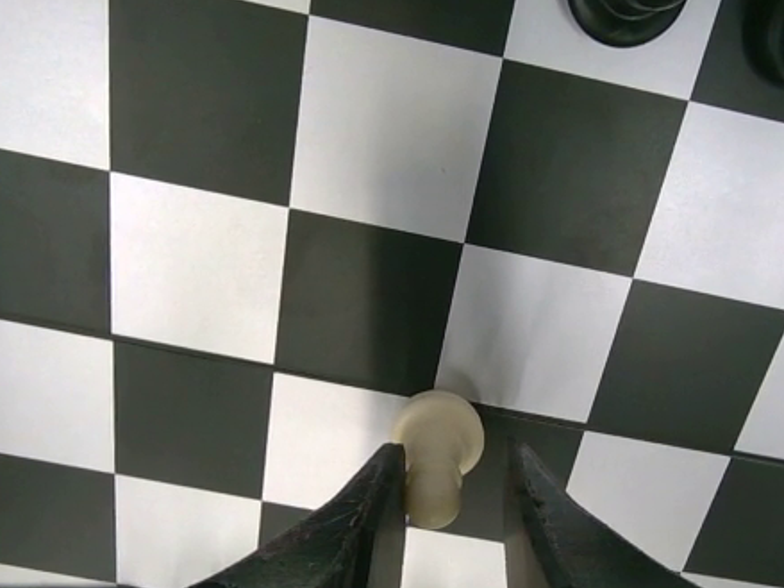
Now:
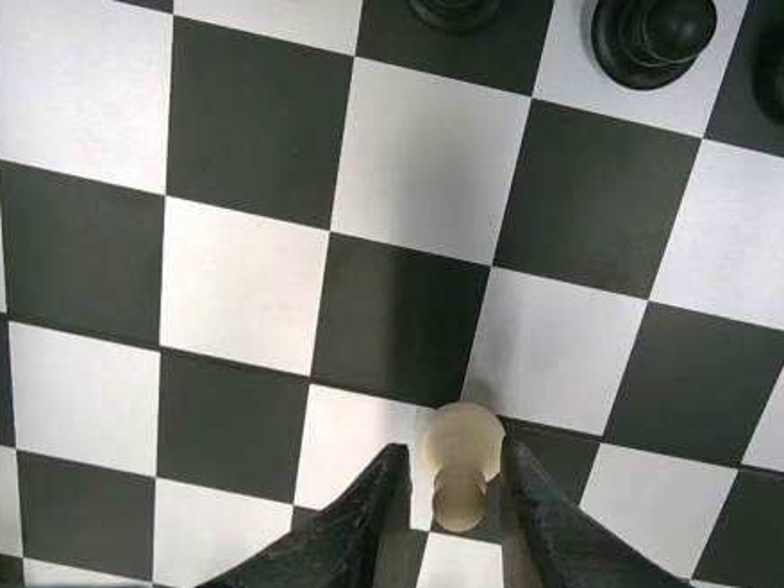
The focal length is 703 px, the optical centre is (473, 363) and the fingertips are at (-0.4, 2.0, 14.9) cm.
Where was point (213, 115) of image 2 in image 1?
[158, 82]
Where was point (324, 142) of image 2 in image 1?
[279, 110]
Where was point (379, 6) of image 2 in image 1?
out of view
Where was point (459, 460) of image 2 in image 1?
[433, 452]
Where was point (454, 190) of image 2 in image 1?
[422, 162]
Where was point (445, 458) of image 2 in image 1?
[419, 449]
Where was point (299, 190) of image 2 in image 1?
[254, 163]
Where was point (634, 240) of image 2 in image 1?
[617, 213]
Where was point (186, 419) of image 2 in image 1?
[144, 411]
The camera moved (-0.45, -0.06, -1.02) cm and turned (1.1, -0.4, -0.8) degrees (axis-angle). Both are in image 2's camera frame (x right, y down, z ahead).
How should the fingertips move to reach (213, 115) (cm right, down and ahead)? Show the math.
Match in image 1: (158, 82)
Lens distortion: small
Without the rotation = (158, 82) rotated by (-1.1, 0.4, 0.8) degrees = (170, 94)
Disparity in x = 170 - 213 = -43 px
Pixels from centre = 170 - 473 = -303 px
Depth = (focal length · move right - pixels from centre · move ahead) / disparity = (703 · (-0.45) - (-303) · (-1.02)) / (-43) = (-316.35 - 309.06) / (-43) = -625.41 / (-43) = 14.5 cm
Right of the camera = (x - centre x) · depth / focal length = (213 - 473) · 14.5 / 703 = -5.4 cm
Down from the camera = (y - centre y) · depth / focal length = (115 - 363) · 14.5 / 703 = -5.1 cm
From the fingertips = (right, down, depth) - fingertips = (-5.4, -5.1, 14.5) - (-0.4, 2.0, 14.9) = (-5.0, -7.1, -0.4) cm
Would the fingertips close on that exact spot? no
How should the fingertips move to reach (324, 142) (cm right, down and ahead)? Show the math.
Match in image 1: (279, 110)
Lens distortion: small
Without the rotation = (279, 110) rotated by (-1.1, 0.4, 0.8) degrees = (289, 123)
Disparity in x = 289 - 324 = -35 px
Pixels from centre = 289 - 473 = -184 px
Depth = (focal length · move right - pixels from centre · move ahead) / disparity = (703 · (-0.45) - (-184) · (-1.02)) / (-35) = (-316.35 - 187.68) / (-35) = -504.03 / (-35) = 14.4 cm
Right of the camera = (x - centre x) · depth / focal length = (324 - 473) · 14.4 / 703 = -3.1 cm
Down from the camera = (y - centre y) · depth / focal length = (142 - 363) · 14.4 / 703 = -4.5 cm
From the fingertips = (right, down, depth) - fingertips = (-3.1, -4.5, 14.4) - (-0.4, 2.0, 14.9) = (-2.7, -6.5, -0.5) cm
Would the fingertips close on that exact spot? no
